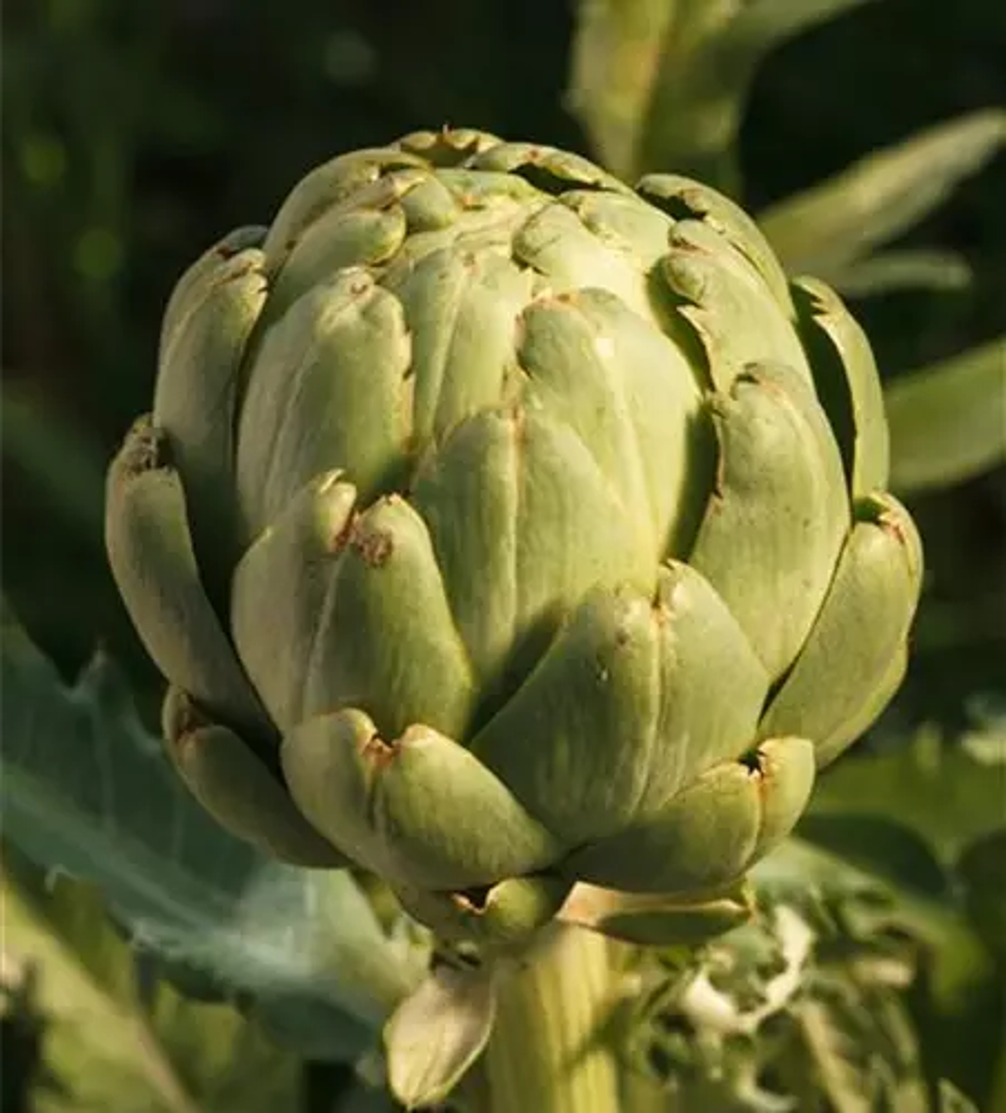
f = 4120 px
Q: Would the artichoke go between two walls 20 cm apart? (Y/N)
A: Y
